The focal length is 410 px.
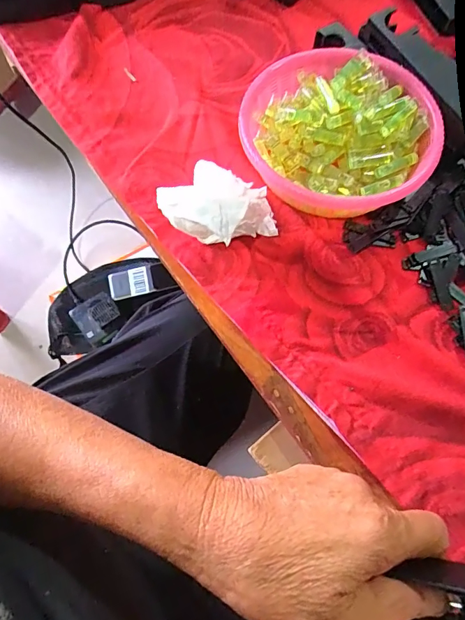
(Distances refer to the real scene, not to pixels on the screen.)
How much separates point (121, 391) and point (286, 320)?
0.572 ft

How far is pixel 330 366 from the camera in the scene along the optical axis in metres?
0.330

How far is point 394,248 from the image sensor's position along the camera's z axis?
36.7cm

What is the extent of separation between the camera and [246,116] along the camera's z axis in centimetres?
36.5

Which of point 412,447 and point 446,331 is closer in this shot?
point 412,447

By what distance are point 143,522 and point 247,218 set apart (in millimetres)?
245

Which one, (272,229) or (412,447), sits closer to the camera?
(412,447)

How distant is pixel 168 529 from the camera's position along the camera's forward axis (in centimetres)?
19.2

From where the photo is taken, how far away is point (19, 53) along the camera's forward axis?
0.449m

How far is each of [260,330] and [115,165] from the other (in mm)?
212

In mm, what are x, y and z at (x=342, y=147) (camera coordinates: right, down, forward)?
(98, -145, 370)

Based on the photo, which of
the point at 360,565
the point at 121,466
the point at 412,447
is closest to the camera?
the point at 360,565

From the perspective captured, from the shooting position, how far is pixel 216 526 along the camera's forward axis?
193 millimetres

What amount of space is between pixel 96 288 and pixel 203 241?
42.4 cm

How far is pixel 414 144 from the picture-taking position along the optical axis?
36.9cm

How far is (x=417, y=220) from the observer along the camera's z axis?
367 millimetres

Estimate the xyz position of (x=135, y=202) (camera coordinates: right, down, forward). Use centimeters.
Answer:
(-8.9, -9.8, 37.7)

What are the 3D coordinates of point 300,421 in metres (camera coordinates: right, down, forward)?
(0.052, 0.085, 0.317)

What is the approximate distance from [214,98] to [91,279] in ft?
1.377

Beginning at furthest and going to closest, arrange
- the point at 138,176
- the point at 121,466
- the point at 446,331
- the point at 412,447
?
1. the point at 138,176
2. the point at 446,331
3. the point at 412,447
4. the point at 121,466

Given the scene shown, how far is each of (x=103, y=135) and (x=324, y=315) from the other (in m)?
0.277

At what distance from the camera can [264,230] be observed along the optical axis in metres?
0.364

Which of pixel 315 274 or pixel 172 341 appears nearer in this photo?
pixel 315 274
